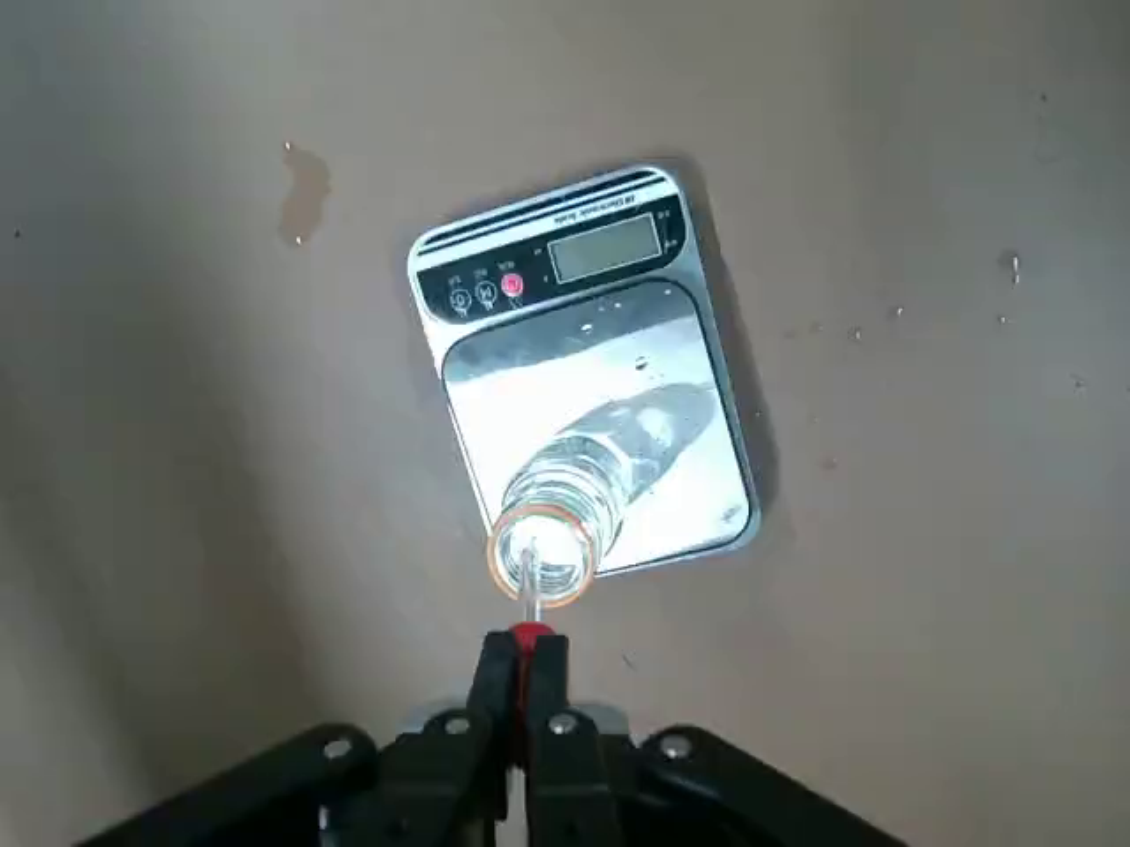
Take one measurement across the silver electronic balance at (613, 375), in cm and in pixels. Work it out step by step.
Real size: about 14.1 cm
Edges: (455, 422), (719, 345)
Size in the image = sqrt((719 - 455)^2 + (422 - 345)^2) = 275 px
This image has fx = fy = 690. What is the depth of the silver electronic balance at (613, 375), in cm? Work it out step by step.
Distance = focal length * real size / size in the image = 690 * 14.1 / 275 = 35.4 cm
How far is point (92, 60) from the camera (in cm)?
37.9
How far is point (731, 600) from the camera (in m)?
0.394
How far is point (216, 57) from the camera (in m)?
0.369
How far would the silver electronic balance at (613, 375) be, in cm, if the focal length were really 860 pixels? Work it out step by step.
Distance = focal length * real size / size in the image = 860 * 14.1 / 275 = 44.1 cm
